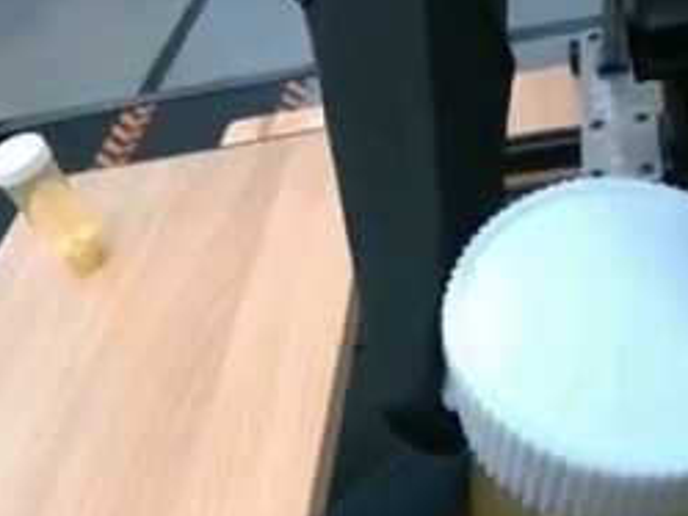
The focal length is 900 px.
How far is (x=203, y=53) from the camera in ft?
9.676

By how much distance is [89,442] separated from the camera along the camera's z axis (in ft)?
1.140

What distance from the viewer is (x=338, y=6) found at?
0.251 ft

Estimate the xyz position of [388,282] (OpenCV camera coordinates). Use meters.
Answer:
(0.004, 0.002, 0.070)

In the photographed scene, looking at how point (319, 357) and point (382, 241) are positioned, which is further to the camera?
point (319, 357)

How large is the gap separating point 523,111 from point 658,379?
622 millimetres

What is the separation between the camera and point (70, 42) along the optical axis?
131.71 inches

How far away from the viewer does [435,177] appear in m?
0.070

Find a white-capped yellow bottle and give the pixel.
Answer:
(614, 464)

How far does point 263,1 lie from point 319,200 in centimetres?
279.9

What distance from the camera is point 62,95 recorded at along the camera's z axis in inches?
120.10

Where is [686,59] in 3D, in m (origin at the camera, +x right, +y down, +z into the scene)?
(0.197, -0.115, 0.499)

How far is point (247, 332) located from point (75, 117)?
270.0cm

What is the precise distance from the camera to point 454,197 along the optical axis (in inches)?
2.79

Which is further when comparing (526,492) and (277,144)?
(277,144)

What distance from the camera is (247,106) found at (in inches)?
103.02

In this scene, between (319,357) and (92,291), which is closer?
(319,357)

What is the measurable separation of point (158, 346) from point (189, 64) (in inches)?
104.34
